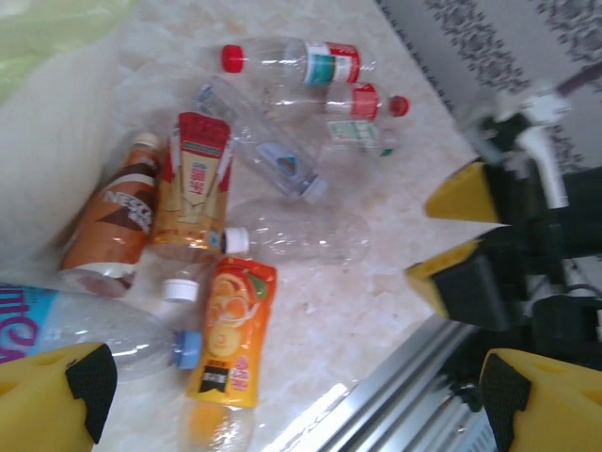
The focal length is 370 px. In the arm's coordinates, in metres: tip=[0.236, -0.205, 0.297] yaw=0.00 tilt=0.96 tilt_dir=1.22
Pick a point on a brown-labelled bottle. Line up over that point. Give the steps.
Brown-labelled bottle: at (122, 202)
Going straight down, the gripper lands at: (154, 385)
Offset right in the picture ≈ -0.055 m
Offset up in the picture ≈ 0.140 m
Picture right, in the arm's axes = (cos(yaw), sin(yaw)) = (cos(0.00), sin(0.00)) = (1.000, 0.000)
Picture up, in the arm's axes = (-sin(yaw), cos(yaw)) = (0.000, 1.000)
Move = offset right · picture right + offset up · picture up = -0.055 · (1.000, 0.000) + 0.140 · (0.000, 1.000) = (-0.055, 0.140) m
Goal = tip + move = (0.236, -0.205) + (-0.055, 0.140) = (0.181, -0.065) m
Distance to move = √((-0.055)² + 0.140²) = 0.150 m
Lined up already (within 0.02 m)? 0.150 ≥ 0.02, so no
